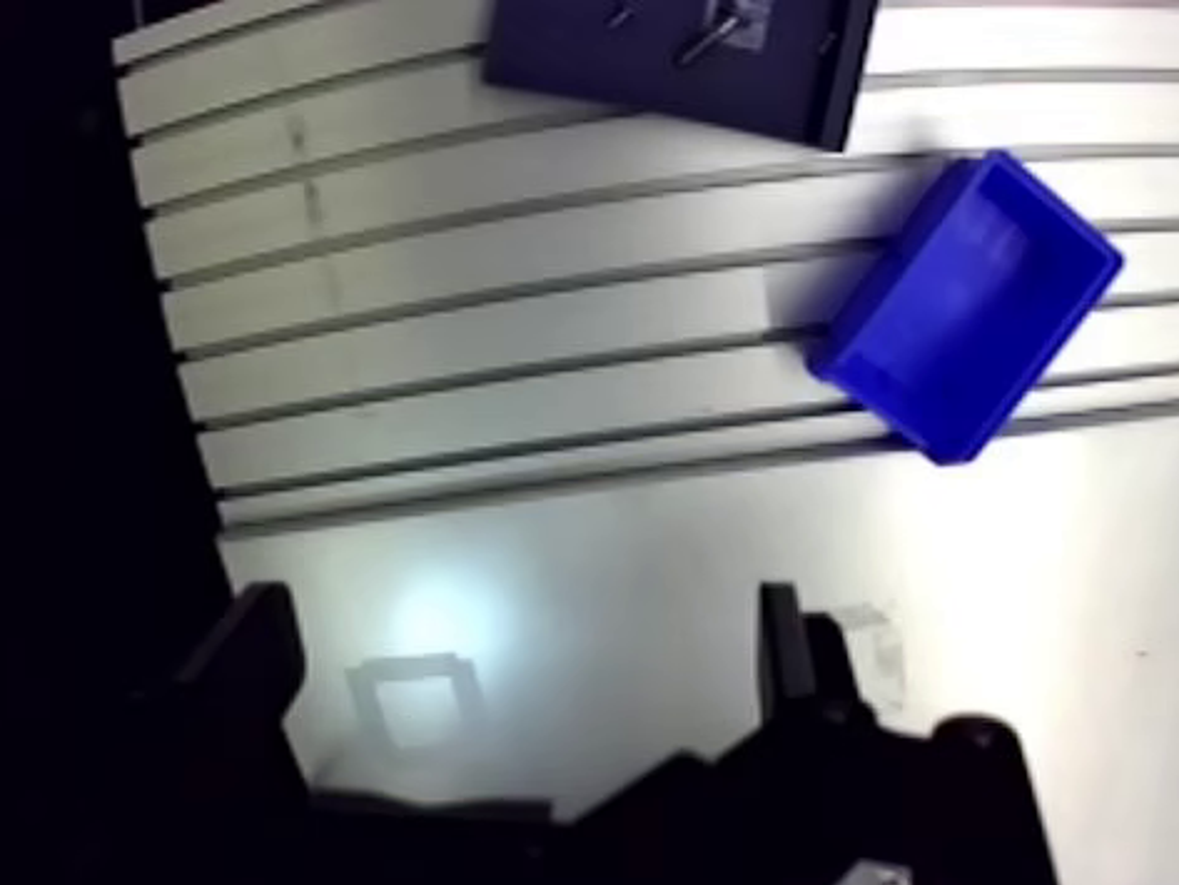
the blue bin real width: 4.4 in.
